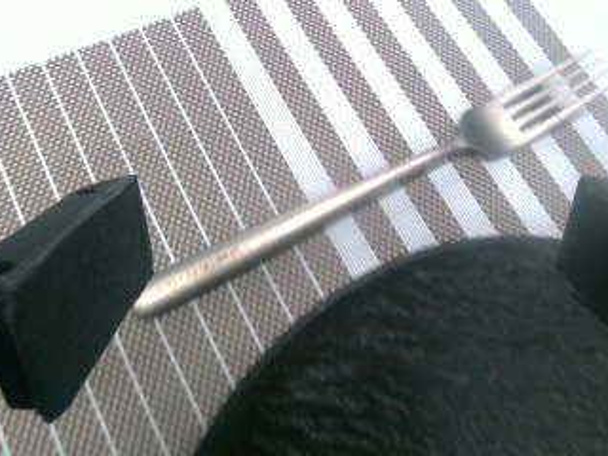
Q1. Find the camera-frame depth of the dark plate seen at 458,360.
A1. I'd say 0.127 metres.

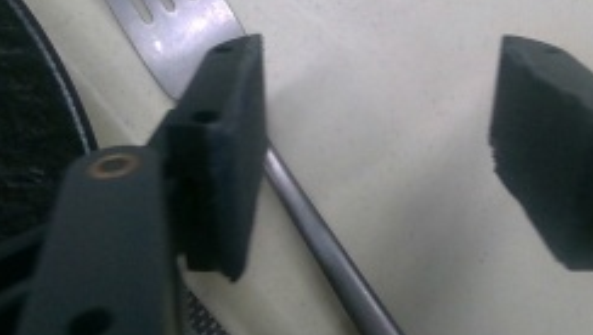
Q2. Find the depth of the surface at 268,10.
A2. I'd say 0.129 metres.

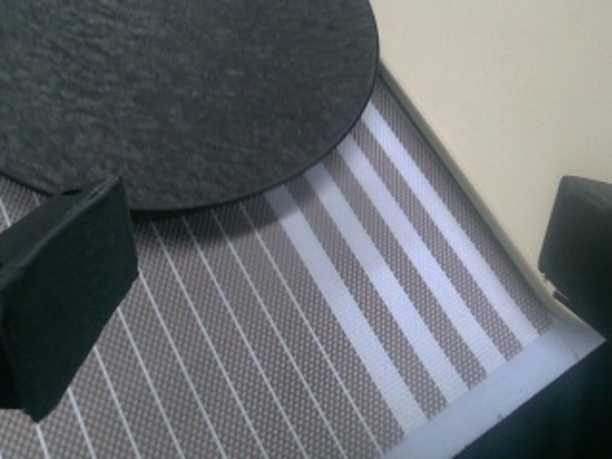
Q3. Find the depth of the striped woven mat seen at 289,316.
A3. I'd say 0.175 metres.

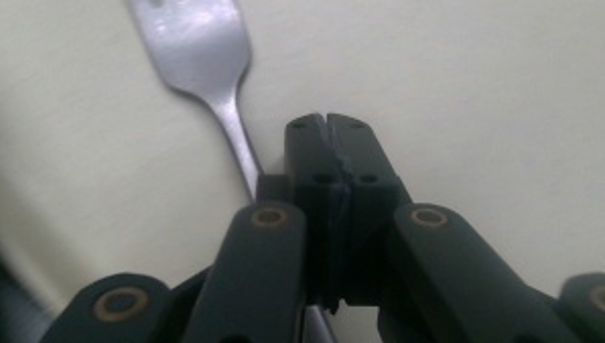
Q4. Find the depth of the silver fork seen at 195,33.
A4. I'd say 0.111 metres.

